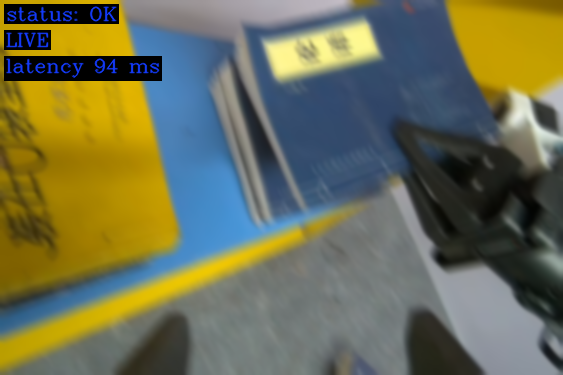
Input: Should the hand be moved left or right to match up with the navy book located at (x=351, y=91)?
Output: Right
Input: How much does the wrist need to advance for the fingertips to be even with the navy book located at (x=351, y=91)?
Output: About 0.167 meters
